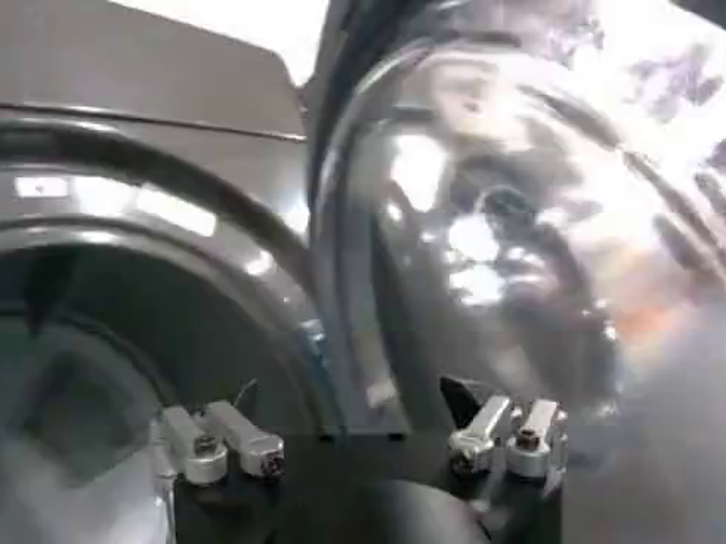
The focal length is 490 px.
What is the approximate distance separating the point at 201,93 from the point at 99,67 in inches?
3.85

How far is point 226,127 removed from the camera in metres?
0.489

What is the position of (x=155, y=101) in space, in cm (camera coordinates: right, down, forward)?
(-19.4, -16.0, 44.3)

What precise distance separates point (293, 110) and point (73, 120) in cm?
25.0

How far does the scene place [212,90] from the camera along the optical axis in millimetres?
493

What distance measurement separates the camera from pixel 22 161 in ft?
1.193

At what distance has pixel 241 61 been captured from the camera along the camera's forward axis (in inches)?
21.33

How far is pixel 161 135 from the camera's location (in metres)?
0.436

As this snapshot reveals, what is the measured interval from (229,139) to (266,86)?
0.106 m

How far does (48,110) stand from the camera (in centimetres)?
37.6

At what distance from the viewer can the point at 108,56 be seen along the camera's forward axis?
42.5 centimetres

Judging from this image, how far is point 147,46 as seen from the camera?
0.459 metres

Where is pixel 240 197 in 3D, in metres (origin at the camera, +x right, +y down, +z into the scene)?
(-0.122, -0.074, 0.474)

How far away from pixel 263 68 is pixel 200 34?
0.079m

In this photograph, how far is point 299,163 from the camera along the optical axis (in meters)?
0.545

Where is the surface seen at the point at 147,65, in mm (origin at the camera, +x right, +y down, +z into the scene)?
(-207, -197, 450)
